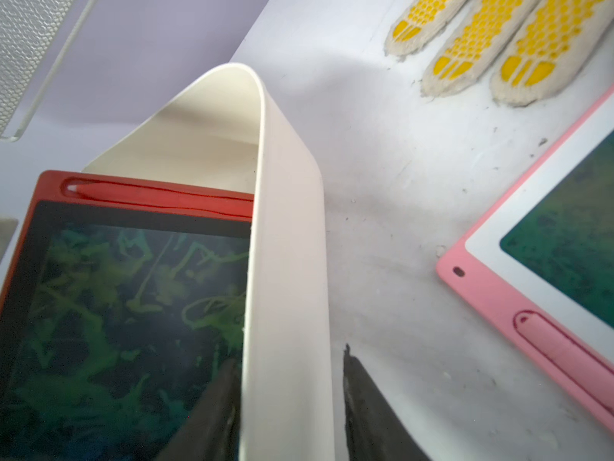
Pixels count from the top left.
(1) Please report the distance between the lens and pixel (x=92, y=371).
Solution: Approx. 10.8 centimetres.
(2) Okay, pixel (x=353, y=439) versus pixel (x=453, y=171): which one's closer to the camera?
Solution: Pixel (x=353, y=439).
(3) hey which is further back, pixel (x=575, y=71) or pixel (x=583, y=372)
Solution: Pixel (x=575, y=71).
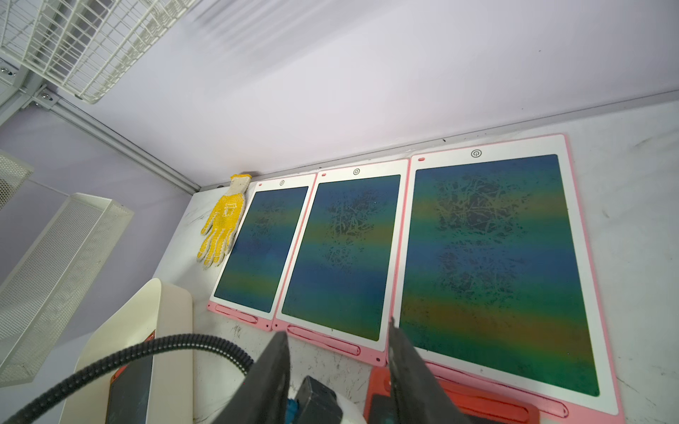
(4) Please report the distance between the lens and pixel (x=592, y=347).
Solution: Approx. 21.1 centimetres.
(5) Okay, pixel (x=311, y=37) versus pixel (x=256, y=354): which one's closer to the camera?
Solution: Pixel (x=311, y=37).
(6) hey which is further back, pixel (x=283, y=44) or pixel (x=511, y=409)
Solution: Pixel (x=283, y=44).
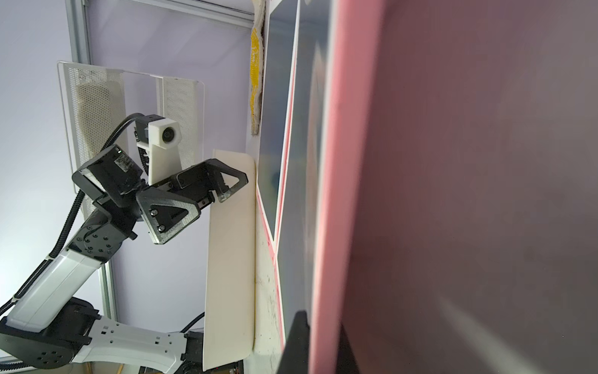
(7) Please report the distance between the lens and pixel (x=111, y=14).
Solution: Approx. 65.2 centimetres.
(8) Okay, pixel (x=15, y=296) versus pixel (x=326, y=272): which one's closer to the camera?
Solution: Pixel (x=326, y=272).
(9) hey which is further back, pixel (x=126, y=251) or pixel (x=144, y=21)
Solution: Pixel (x=126, y=251).
